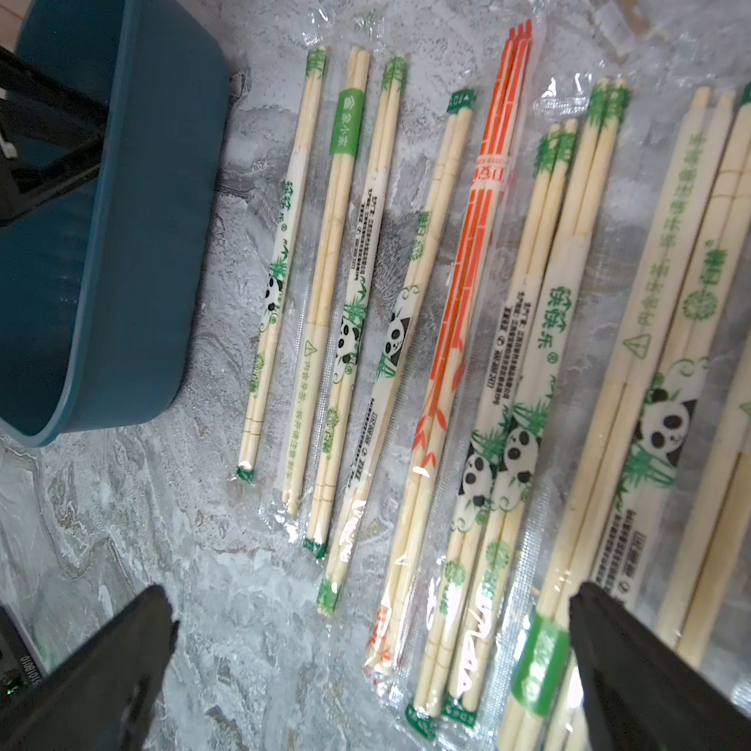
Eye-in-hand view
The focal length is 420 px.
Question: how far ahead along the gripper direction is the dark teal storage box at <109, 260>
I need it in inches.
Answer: About 5.1 inches.

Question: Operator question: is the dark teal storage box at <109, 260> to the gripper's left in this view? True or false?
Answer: True.

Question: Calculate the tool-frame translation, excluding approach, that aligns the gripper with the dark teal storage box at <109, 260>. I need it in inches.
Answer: 4.9 inches left, then 1.7 inches up.

